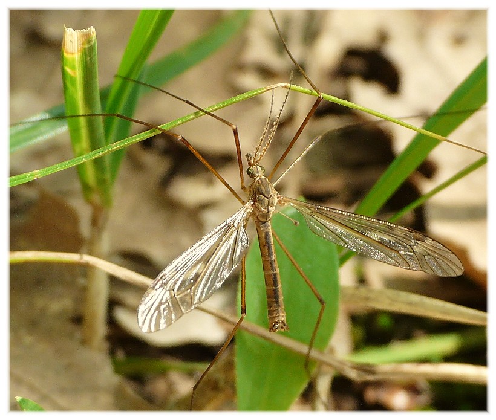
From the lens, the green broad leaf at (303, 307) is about 9.9 cm away.
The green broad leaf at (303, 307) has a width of 1.2 cm.
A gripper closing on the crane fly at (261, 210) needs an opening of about 4.1 cm.
